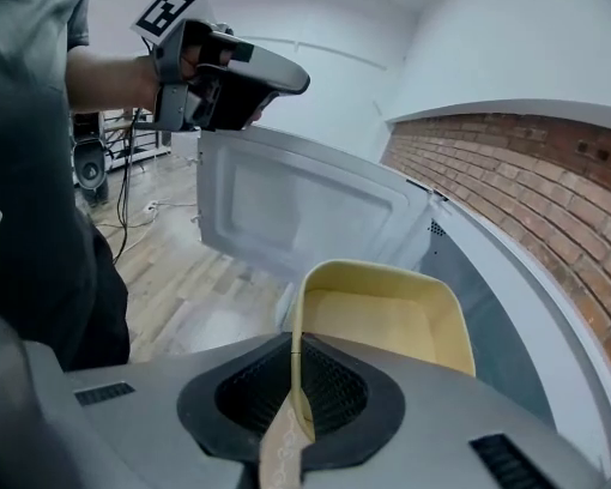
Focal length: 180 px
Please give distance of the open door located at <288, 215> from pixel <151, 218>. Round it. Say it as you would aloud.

One hundred eighty-nine centimetres.

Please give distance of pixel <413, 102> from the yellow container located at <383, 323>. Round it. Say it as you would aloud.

One hundred eighty-eight centimetres.

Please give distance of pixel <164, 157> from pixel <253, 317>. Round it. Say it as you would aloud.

Three hundred fifty-seven centimetres.

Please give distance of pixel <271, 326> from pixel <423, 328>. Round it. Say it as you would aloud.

One hundred six centimetres.

